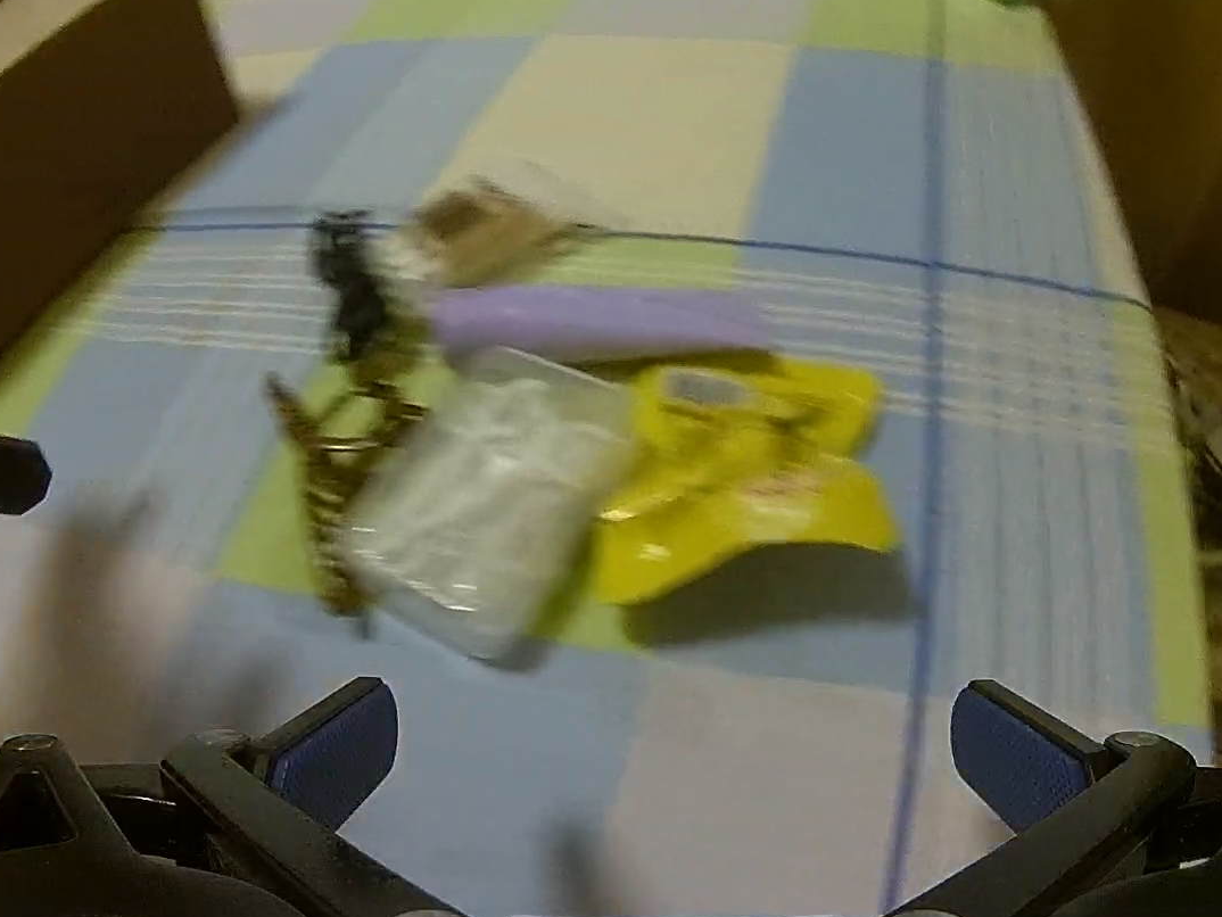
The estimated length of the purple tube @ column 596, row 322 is 12 cm.
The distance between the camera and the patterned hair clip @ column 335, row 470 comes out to 26 cm.
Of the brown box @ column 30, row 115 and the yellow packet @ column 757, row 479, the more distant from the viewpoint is the brown box.
